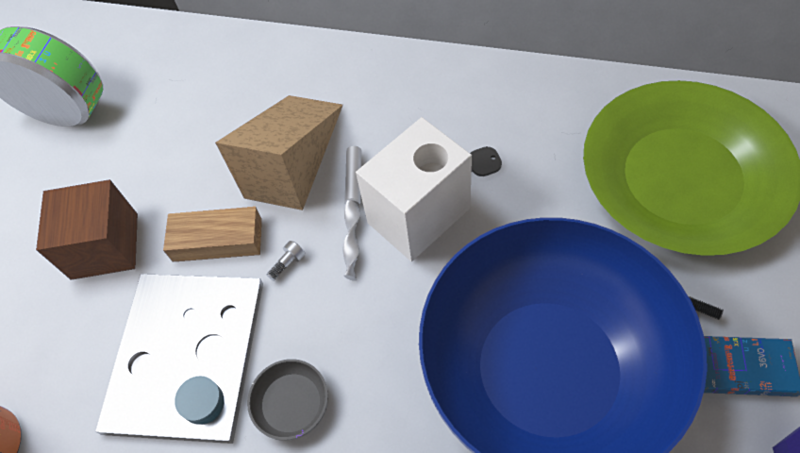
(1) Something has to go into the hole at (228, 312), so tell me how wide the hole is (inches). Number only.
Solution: 0.5
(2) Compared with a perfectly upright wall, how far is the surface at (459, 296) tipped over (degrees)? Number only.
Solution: 39
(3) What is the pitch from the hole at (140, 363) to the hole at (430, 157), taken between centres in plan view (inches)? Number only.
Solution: 9.0
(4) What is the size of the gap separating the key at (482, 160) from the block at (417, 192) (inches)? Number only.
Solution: 0.3
